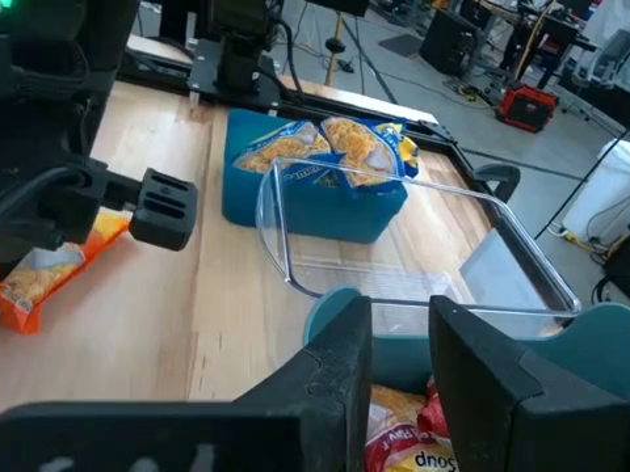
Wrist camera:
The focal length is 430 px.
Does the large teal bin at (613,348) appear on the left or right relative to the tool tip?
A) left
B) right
B)

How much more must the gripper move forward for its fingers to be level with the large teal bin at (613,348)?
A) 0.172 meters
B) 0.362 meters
A)

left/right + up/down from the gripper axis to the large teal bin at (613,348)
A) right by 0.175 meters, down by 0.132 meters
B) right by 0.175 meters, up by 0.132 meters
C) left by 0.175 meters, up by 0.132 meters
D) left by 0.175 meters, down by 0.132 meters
A)

